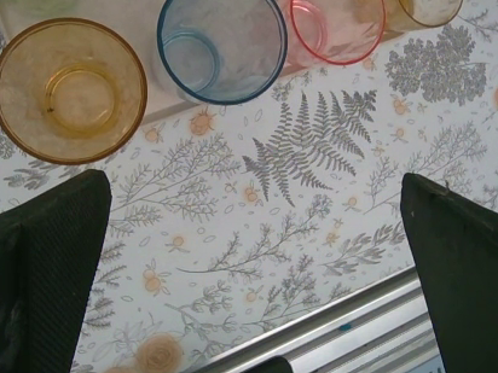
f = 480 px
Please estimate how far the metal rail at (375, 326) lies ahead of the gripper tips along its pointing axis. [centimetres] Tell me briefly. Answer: The approach-axis offset between the TCP and the metal rail at (375, 326) is 7.1 centimetres.
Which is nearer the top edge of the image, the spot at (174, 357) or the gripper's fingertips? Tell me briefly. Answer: The gripper's fingertips are nearer the top of the image than the spot at (174, 357).
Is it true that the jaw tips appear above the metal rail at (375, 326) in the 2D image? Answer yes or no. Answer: Yes.
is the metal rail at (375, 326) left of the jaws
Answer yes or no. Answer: no
